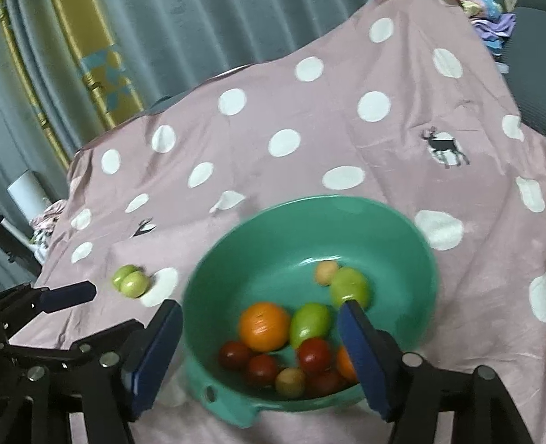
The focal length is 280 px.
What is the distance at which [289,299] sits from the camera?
0.279 m

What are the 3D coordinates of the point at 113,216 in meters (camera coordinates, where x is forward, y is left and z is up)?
(0.644, 0.421, 0.019)

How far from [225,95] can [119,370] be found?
66.3 cm

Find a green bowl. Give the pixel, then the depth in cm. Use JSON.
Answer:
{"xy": [397, 246], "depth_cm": 22.9}

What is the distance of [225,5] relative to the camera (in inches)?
31.63

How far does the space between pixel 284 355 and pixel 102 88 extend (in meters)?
1.174

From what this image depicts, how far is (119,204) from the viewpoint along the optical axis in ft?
2.227

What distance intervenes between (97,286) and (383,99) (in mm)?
630

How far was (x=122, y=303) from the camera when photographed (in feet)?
1.200

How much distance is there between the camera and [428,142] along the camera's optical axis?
411 millimetres

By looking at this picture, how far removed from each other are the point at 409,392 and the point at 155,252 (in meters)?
0.430

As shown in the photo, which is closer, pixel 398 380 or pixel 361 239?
pixel 398 380

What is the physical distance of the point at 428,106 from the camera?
1.384ft

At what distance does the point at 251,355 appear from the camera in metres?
0.220

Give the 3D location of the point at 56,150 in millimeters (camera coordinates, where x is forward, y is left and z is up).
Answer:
(999, 1041, 359)

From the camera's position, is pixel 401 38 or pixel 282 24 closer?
pixel 401 38

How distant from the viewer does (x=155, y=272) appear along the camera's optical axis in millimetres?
402

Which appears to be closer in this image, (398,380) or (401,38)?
(398,380)
